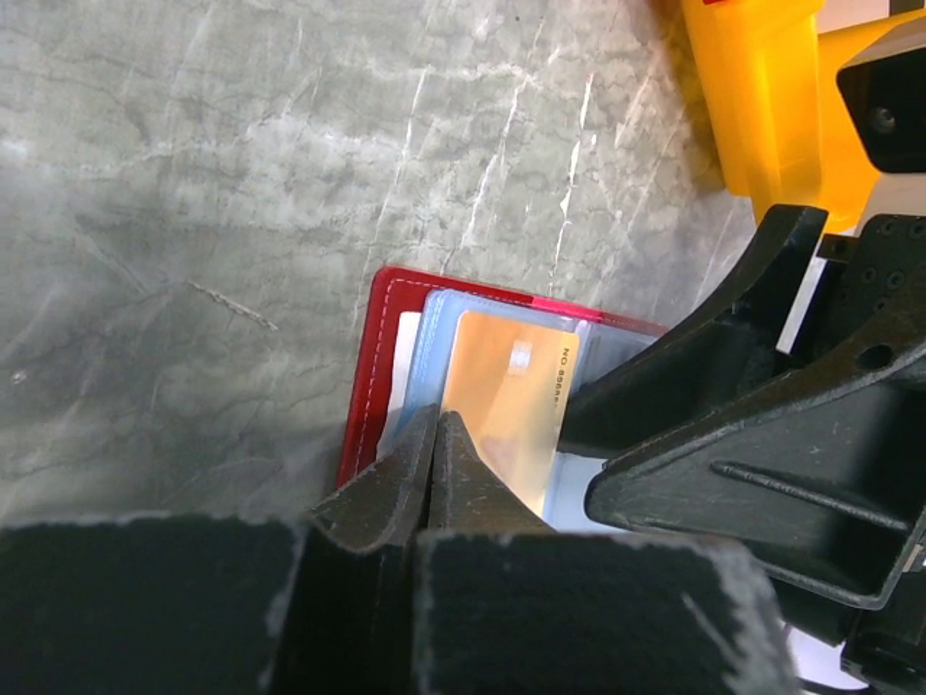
Q: distance from fingertips to the red wallet at <400, 290> (millimeters)?
A: The gap from the gripper tips to the red wallet at <400, 290> is around 35 millimetres.
Q: Please report the left/right offset of the orange credit card at <510, 380> from the gripper. [millimeters]
A: The arm's lateral step to align the jaws with the orange credit card at <510, 380> is 20 millimetres to the right.
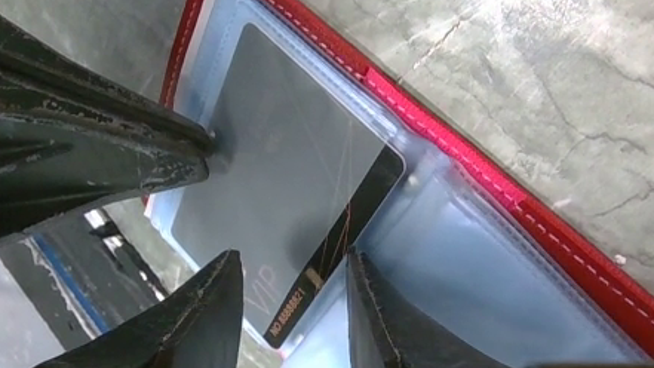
Q: distance from fingertips to the grey credit card at <301, 175> (millimeters)?
A: The gap from the gripper tips to the grey credit card at <301, 175> is around 23 millimetres.
